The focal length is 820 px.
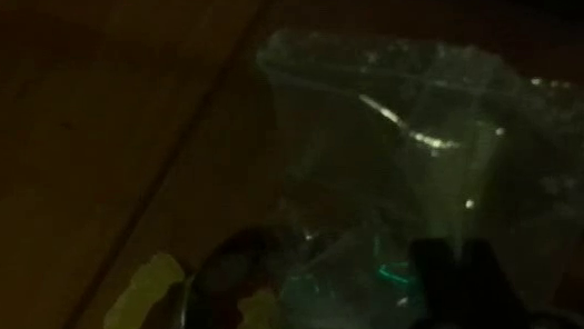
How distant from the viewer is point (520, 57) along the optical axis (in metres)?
0.343

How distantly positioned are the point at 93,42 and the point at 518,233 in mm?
167

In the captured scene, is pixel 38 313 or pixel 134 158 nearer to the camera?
pixel 38 313

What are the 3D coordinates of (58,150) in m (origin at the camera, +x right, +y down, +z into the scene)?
(-0.074, -0.004, 0.261)

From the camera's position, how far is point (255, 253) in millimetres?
250

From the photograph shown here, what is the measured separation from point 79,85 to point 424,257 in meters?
0.155

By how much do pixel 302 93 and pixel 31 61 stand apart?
0.399 ft

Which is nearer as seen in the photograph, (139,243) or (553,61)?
(139,243)

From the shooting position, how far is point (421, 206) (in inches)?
6.85

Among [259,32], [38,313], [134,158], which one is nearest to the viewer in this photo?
[38,313]

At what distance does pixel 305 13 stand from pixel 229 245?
0.109 m

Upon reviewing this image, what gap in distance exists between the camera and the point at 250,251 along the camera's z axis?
0.817 ft

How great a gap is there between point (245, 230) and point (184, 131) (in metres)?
0.049

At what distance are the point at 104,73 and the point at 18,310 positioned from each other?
0.276ft

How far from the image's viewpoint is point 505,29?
13.58 inches

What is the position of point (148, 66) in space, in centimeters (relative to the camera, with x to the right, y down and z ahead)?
(-4.9, -3.4, 28.3)

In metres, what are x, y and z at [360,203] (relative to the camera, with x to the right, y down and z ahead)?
(0.016, 0.009, 0.188)

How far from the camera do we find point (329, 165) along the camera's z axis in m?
0.191

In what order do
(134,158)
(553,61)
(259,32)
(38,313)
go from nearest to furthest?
(38,313) < (134,158) < (259,32) < (553,61)

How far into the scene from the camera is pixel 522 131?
0.174m

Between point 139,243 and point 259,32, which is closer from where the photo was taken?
point 139,243

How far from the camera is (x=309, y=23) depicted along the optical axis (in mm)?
312

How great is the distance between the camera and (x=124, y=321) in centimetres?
24.6
